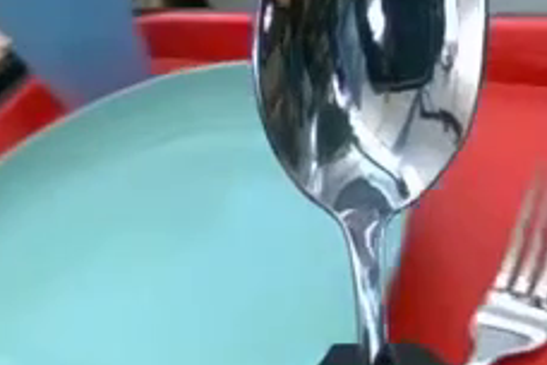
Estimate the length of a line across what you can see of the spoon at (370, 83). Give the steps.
Physical size ≈ 3.4 cm
Edge pixels: (253, 68), (479, 98)
Size in pixels = √((479 − 253)² + (98 − 68)²) = 228 px
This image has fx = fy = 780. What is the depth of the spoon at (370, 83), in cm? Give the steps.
Distance from the camera = focal length × physical size ÷ size in pixels = 780 × 3.4 ÷ 228 = 11.6 cm
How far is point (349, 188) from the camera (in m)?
0.113
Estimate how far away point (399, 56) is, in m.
0.114
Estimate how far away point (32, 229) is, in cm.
35.5
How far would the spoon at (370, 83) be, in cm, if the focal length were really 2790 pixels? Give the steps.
Distance from the camera = focal length × physical size ÷ size in pixels = 2790 × 3.4 ÷ 228 = 41.6 cm
